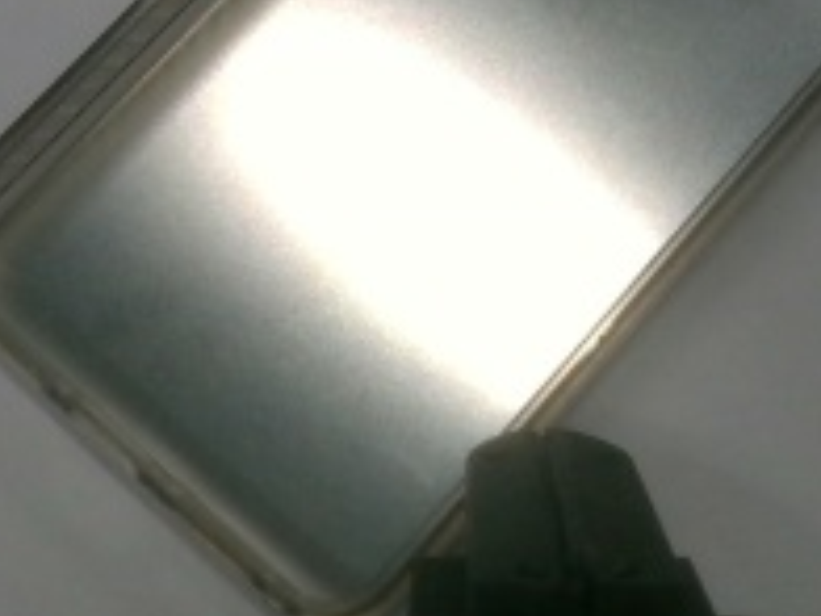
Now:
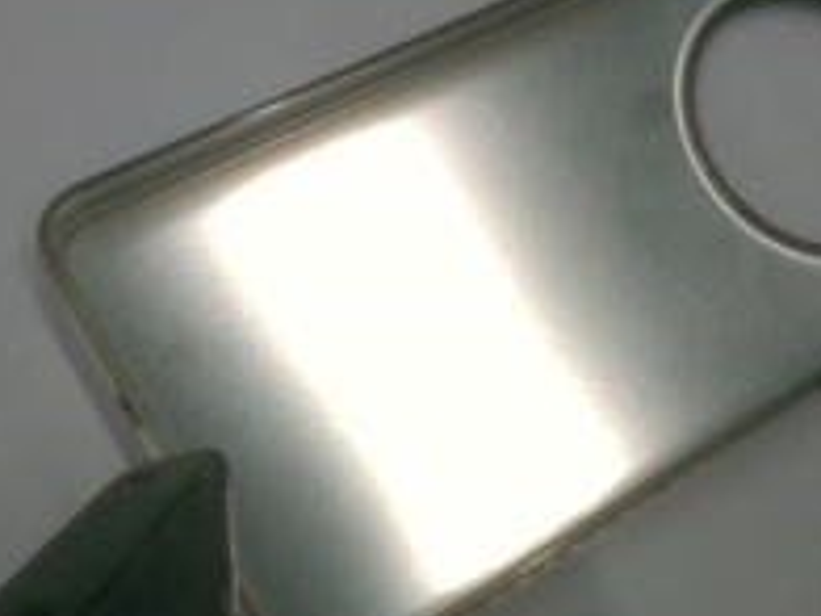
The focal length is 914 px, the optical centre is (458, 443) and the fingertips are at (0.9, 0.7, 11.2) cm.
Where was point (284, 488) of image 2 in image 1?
[262, 412]
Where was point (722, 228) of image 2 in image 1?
out of view
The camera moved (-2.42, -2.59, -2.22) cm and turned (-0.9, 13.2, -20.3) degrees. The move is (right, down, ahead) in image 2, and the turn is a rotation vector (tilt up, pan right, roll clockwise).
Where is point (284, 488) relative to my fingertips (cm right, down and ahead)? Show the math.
Match in image 1: (262, 412)
Lens distortion: small
Corrected for the turn = (262, 412) rotated by (0.9, -13.2, 20.3) degrees = (59, 284)
Shift in x = 59 - 284 = -225 px
Pixels from centre = 59 - 458 = -399 px
Depth = (focal length * move right - pixels from centre * move ahead) / shift = (914 * (-2.42) - (-399) * (-2.22)) / (-225) = (-2211.88 - 885.78) / (-225) = -3097.66 / (-225) = 13.8 cm
Right of the camera = (x - centre x) * depth / focal length = (284 - 458) * 13.8 / 914 = -2.6 cm
Down from the camera = (y - centre y) * depth / focal length = (488 - 443) * 13.8 / 914 = 0.7 cm
From the fingertips = (right, down, depth) - fingertips = (-2.6, 0.7, 13.8) - (0.9, 0.7, 11.2) = (-3.5, 0.0, 2.6) cm
Between the fingers? no
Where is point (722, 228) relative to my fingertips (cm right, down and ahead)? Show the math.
Match in image 1: out of view, so can't triangulate
Depth ~ 16.0 cm
Right of the camera = (x - centre x) * depth / focal length = (722 - 458) * 16.0 / 914 = 4.6 cm
Down from the camera = (y - centre y) * depth / focal length = (228 - 443) * 16.0 / 914 = -3.8 cm
From the fingertips = (right, down, depth) - fingertips = (4.6, -3.8, 16.0) - (0.9, 0.7, 11.2) = (3.7, -4.5, 4.8) cm
Between the fingers? no
